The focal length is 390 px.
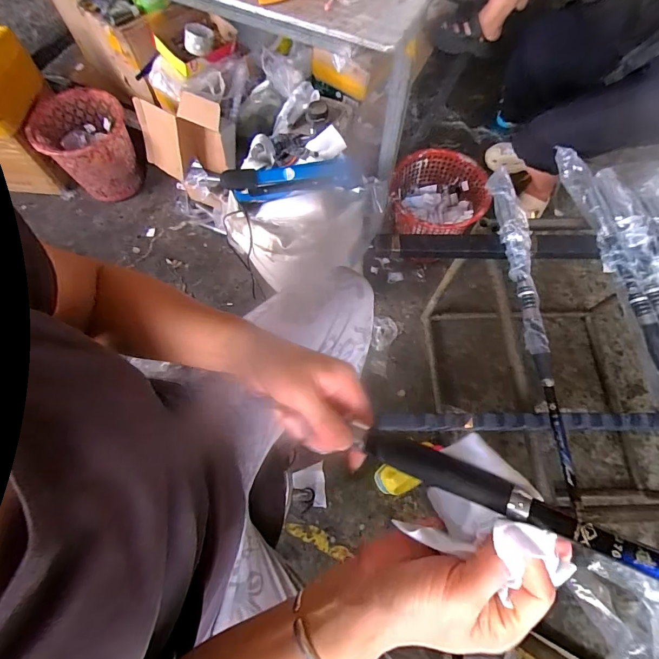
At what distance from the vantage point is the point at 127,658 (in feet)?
0.76

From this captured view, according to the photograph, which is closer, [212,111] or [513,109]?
[212,111]

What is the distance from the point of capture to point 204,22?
1.12 meters

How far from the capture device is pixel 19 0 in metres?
1.75

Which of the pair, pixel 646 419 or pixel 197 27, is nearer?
pixel 646 419

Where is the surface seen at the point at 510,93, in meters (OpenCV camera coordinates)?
(0.616, -0.802, 1.311)

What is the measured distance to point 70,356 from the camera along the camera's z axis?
9.65 inches

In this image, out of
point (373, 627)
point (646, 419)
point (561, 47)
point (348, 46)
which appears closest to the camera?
point (373, 627)

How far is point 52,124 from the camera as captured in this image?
1215 mm

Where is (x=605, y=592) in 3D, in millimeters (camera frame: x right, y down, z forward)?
(353, 337, 492)

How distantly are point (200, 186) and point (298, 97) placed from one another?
1.334 ft

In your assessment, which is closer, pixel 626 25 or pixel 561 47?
pixel 626 25

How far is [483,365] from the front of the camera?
3.820 feet

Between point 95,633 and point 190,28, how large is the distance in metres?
1.33

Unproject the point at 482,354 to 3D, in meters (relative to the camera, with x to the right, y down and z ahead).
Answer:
(0.466, 0.077, 1.174)

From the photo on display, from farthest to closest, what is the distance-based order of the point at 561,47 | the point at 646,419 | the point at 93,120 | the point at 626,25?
the point at 93,120
the point at 561,47
the point at 626,25
the point at 646,419

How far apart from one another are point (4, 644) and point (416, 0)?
2.370 ft

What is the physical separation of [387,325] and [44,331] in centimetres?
102.5

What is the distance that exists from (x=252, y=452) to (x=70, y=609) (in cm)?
32.9

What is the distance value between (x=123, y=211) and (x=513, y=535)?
148.5 cm

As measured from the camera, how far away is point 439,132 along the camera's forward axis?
1527 millimetres

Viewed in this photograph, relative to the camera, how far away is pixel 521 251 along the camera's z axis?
0.67m

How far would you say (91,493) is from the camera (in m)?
0.23
